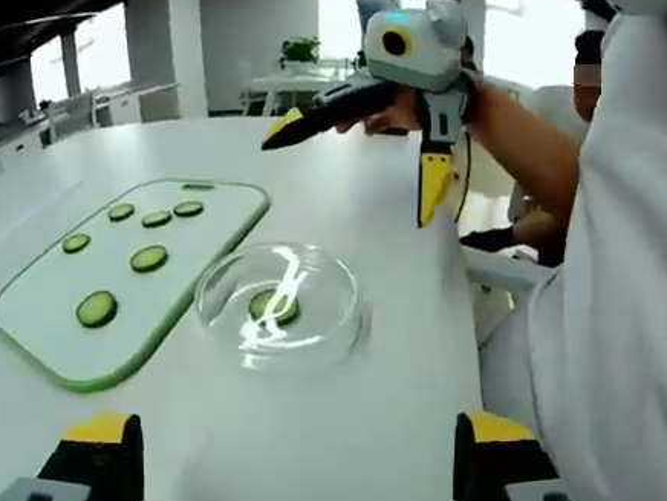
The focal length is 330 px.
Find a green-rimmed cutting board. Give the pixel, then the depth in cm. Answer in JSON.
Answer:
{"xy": [45, 324], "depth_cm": 16.6}

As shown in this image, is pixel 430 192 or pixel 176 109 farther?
pixel 176 109

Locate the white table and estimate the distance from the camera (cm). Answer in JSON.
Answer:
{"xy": [305, 500], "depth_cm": 11.1}

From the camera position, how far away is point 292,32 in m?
3.765

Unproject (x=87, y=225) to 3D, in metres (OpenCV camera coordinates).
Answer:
(-0.274, -0.030, 0.287)

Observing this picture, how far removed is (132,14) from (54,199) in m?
4.701

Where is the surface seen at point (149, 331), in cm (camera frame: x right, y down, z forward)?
(-11.6, 5.2, 17.8)

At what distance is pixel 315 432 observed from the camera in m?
0.141

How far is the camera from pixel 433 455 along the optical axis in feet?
0.430

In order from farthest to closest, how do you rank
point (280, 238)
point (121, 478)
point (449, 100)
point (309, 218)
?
1. point (309, 218)
2. point (280, 238)
3. point (449, 100)
4. point (121, 478)

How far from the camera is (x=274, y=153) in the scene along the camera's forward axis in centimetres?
48.9

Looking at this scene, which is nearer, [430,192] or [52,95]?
[430,192]

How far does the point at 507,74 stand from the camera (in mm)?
3534

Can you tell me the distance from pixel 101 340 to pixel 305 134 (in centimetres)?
22.9

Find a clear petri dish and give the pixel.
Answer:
[280,310]

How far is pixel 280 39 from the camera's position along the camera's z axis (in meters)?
3.835

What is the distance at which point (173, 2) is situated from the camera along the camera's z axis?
2.856 m

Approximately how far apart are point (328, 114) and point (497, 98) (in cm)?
17.3

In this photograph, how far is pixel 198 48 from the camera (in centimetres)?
355.5

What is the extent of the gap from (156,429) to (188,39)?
4.698 meters
